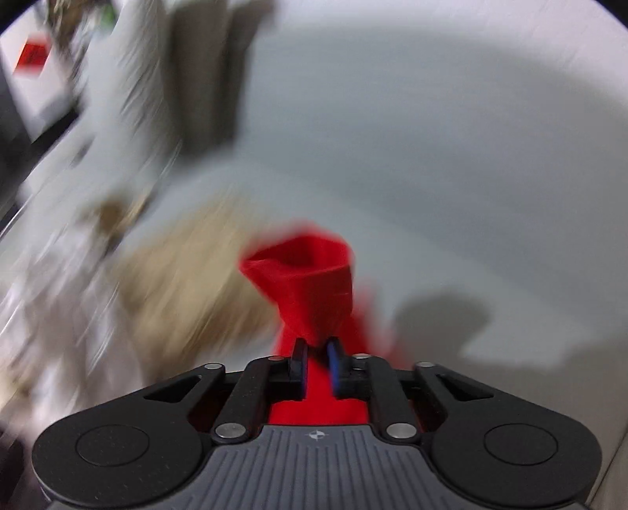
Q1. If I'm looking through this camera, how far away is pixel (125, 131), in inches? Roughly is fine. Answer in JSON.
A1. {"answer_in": 19}

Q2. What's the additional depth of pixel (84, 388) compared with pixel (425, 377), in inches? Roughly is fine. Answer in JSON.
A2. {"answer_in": 5}

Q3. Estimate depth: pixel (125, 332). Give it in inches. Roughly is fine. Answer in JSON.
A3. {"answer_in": 10}

